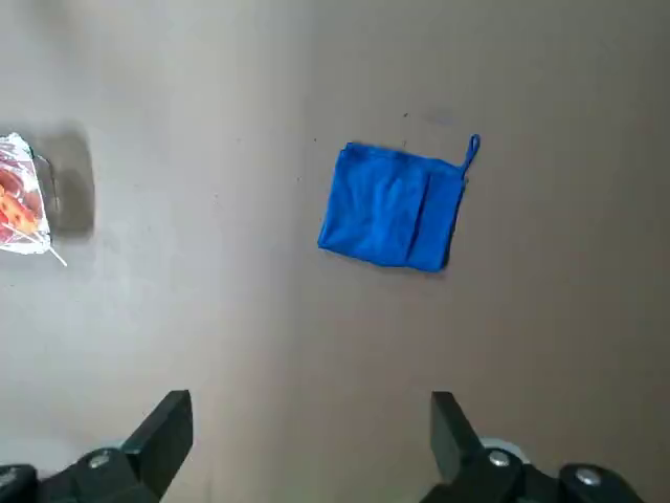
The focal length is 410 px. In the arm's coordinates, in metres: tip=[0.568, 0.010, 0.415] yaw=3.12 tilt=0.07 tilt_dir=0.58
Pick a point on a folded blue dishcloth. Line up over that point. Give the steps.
Folded blue dishcloth: pixel (395, 205)
Where the gripper would land: (349, 246)
Offset right in the image ≈ 0.062 m
Offset up in the image ≈ 0.054 m
Image right, in the arm's axes = (cos(yaw), sin(yaw)) = (cos(3.12), sin(3.12)) = (-1.000, 0.022)
Image up, in the arm's axes = (-sin(yaw), cos(yaw)) = (-0.022, -1.000)
Move = offset right * image right + offset up * image up = 0.062 * (-1.000, 0.022) + 0.054 * (-0.022, -1.000) = (-0.063, -0.053) m
New position = tip + move = (0.568, 0.010) + (-0.063, -0.053) = (0.505, -0.043) m
Length of the move = sqrt((-0.063)^2 + (-0.053)^2) = 0.082 m
Lined up already (within 0.02 m)? 0.082 >= 0.02, so no
